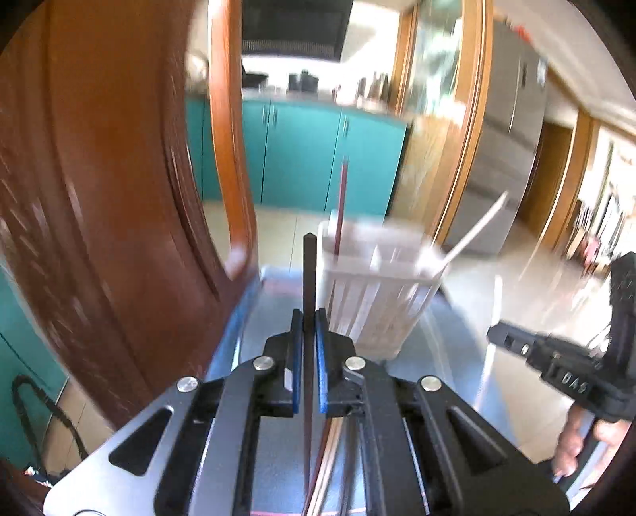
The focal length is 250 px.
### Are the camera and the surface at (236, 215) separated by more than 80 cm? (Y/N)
N

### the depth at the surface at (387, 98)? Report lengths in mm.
1461 mm

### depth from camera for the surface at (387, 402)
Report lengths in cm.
5.8 cm

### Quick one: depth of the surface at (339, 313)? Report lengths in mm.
300 mm

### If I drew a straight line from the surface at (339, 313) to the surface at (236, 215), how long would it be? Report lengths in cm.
19.8 cm

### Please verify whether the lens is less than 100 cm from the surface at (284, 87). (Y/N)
N

